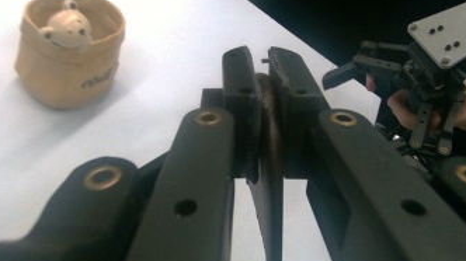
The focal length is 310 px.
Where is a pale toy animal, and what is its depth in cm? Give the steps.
Position in the image: (68, 25)
Edge pixels: (65, 9), (65, 47)
Apparent size = 47 - 9 = 38 px
Actual size: about 2.7 cm
Depth = focal length * actual size / apparent size = 310 * 2.7 / 38 = 22.0 cm
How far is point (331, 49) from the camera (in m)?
0.792
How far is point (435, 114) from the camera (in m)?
0.292
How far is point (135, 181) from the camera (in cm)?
6.3
